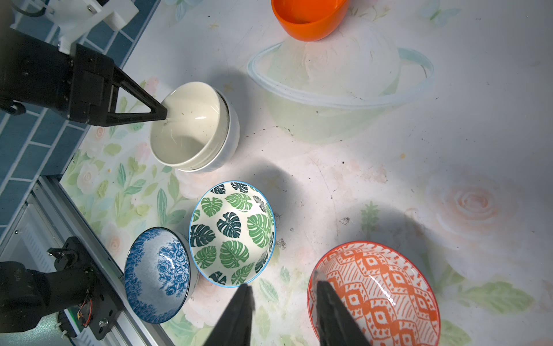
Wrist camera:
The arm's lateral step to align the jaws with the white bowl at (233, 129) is 6.4 centimeters to the left.
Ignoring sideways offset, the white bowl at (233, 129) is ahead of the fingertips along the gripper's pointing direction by 20.3 centimeters.
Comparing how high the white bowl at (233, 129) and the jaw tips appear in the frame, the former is higher.
